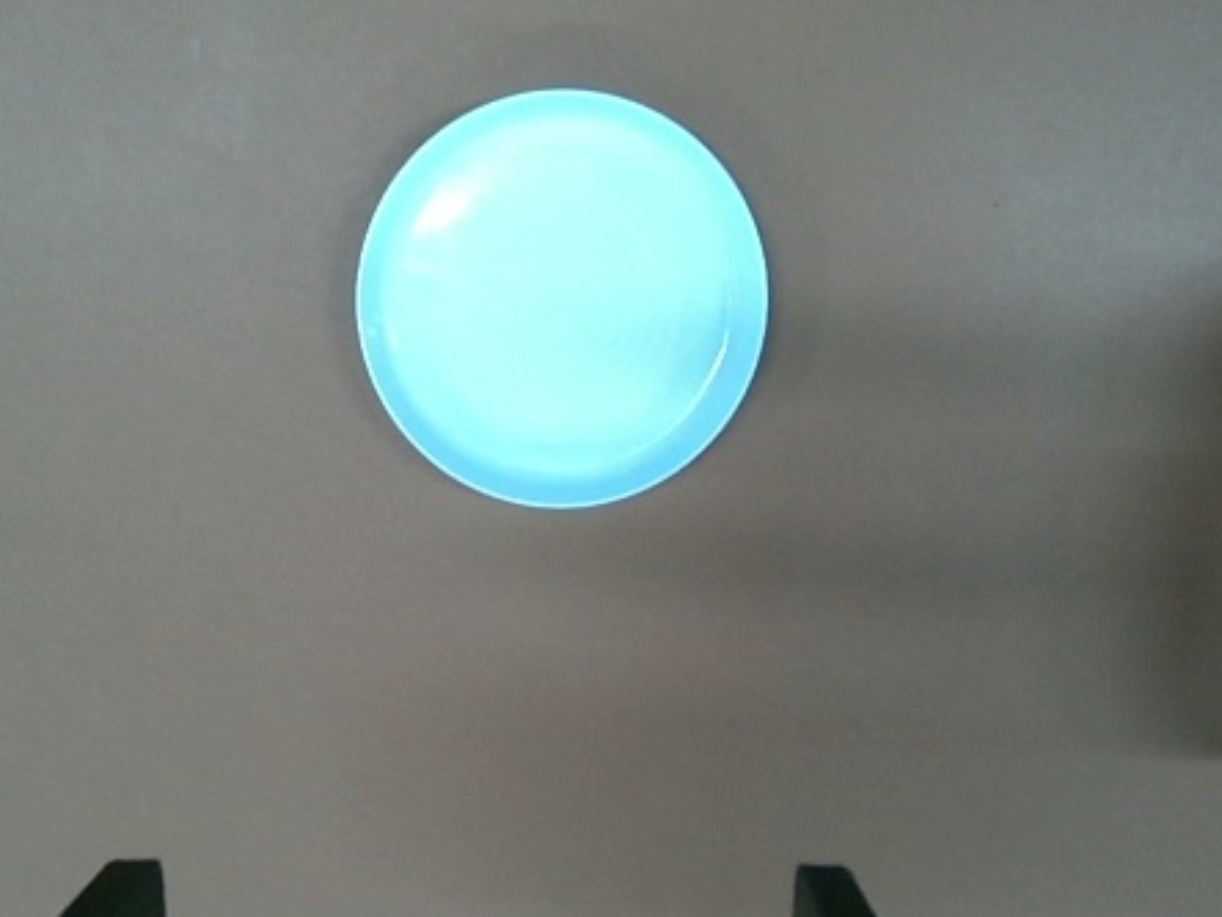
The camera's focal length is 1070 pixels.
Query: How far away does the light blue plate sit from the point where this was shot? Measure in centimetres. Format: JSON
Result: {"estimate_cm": 49.0}
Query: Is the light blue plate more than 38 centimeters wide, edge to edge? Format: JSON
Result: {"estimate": false}
